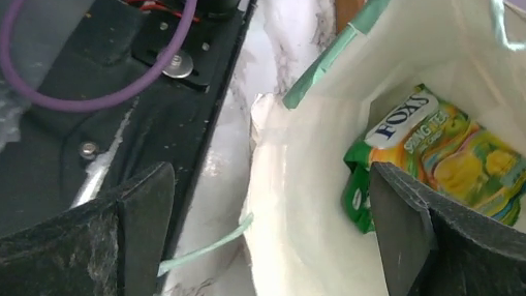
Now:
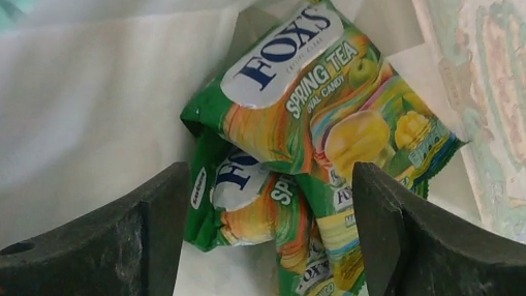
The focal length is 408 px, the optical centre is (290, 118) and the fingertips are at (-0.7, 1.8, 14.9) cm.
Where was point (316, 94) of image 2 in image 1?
[424, 142]
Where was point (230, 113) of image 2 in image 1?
[371, 154]
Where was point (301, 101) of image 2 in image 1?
[413, 146]
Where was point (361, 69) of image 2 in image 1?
[453, 126]
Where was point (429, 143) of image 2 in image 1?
[517, 172]
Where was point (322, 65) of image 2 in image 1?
[426, 125]
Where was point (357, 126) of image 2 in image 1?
[456, 162]
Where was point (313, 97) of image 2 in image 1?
[422, 144]
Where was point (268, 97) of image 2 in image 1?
[391, 143]
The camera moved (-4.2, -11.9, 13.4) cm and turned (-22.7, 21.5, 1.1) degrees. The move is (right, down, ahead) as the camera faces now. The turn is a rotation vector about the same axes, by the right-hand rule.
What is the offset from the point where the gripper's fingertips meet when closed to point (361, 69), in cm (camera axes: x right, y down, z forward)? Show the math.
In image 1: (453, 126)
Lens distortion: small
Corrected for the turn = (453, 126) rotated by (22.7, -21.5, -1.1) degrees = (294, -41)
Parallax in y = -41 - 69 = -110 px
Pixels from centre = -41 - 118 = -159 px
Depth = (focal length * move down - pixels from centre * move ahead) / parallax = (408 * (-11.9) - (-159) * 13.4) / (-110) = (-4855.2 - (-2130.6)) / (-110) = -2724.6 / (-110) = 24.8 cm
Right of the camera = (x - centre x) * depth / focal length = (361 - 290) * 24.8 / 408 = 4.3 cm
Down from the camera = (y - centre y) * depth / focal length = (69 - 118) * 24.8 / 408 = -3.0 cm
From the fingertips = (right, down, depth) - fingertips = (4.3, -3.0, 24.8) - (-0.7, 1.8, 14.9) = (5.0, -4.8, 9.9) cm
Is that point where the fingertips would close? no
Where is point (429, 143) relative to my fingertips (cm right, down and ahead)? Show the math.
In image 1: (517, 172)
Lens distortion: small
Corrected for the turn = (517, 172) rotated by (22.7, -21.5, -1.1) degrees = (346, 6)
Parallax in y = 6 - 143 = -137 px
Pixels from centre = 6 - 118 = -112 px
Depth = (focal length * move down - pixels from centre * move ahead) / parallax = (408 * (-11.9) - (-112) * 13.4) / (-137) = (-4855.2 - (-1500.8)) / (-137) = -3354.4 / (-137) = 24.5 cm
Right of the camera = (x - centre x) * depth / focal length = (429 - 290) * 24.5 / 408 = 8.3 cm
Down from the camera = (y - centre y) * depth / focal length = (143 - 118) * 24.5 / 408 = 1.5 cm
From the fingertips = (right, down, depth) - fingertips = (8.3, 1.5, 24.5) - (-0.7, 1.8, 14.9) = (9.0, -0.3, 9.6) cm
Is that point where the fingertips would close? no
